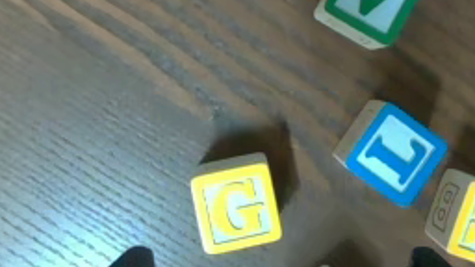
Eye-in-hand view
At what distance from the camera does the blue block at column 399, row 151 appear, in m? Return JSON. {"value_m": 0.230}
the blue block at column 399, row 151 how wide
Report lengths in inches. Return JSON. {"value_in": 1.2}
